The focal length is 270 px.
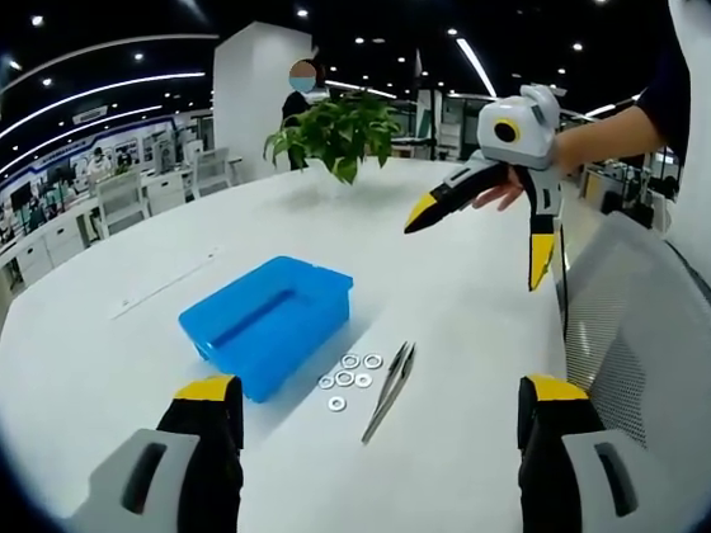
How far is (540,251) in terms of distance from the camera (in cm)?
18.9

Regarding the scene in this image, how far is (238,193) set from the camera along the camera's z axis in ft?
3.174

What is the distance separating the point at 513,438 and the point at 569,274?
1.011 ft

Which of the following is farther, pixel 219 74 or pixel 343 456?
pixel 219 74

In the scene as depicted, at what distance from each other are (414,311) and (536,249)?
172mm

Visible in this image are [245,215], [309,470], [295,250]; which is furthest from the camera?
[245,215]

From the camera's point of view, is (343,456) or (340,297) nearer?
(343,456)

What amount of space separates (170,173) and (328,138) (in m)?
2.295

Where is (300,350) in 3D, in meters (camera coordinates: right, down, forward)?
(-0.054, 0.081, 0.247)

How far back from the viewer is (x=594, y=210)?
3479 millimetres

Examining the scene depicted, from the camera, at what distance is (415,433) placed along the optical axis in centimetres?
18.4

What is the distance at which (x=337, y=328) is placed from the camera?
0.301 metres

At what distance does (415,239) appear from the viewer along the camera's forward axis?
524 millimetres

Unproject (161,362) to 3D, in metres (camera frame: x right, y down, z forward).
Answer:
(-0.232, 0.113, 0.241)

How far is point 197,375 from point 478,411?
0.279 meters

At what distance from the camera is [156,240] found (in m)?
0.576

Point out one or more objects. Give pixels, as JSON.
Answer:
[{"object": "chair", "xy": [653, 336]}]

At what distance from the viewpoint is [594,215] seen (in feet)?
10.765
